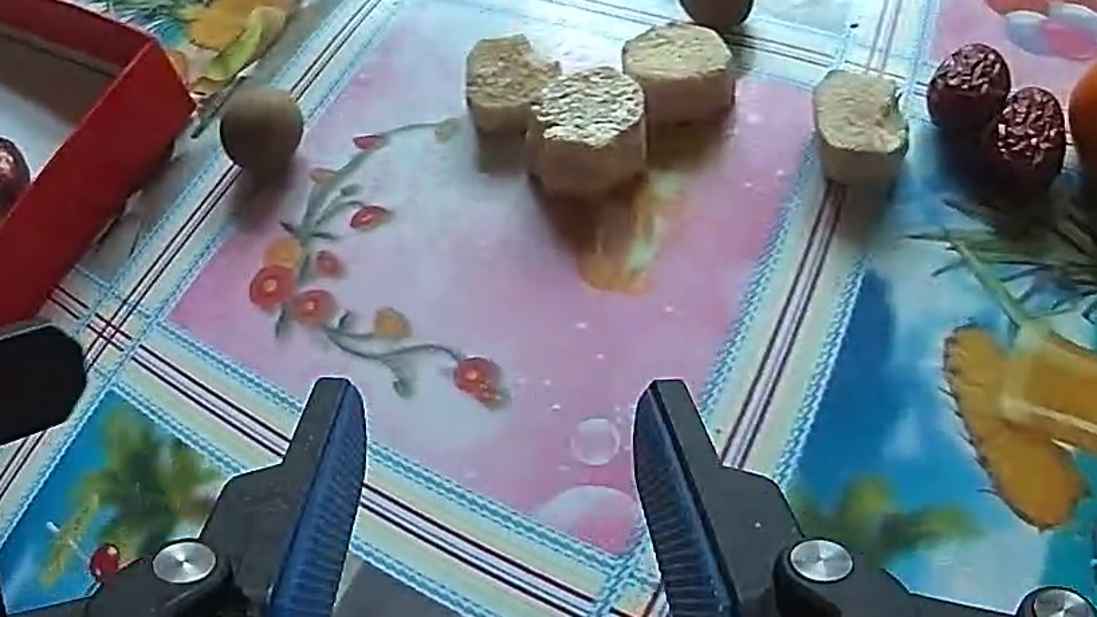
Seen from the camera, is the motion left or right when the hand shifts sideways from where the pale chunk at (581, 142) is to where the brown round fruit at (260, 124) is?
left
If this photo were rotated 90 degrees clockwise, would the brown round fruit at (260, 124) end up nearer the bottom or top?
top
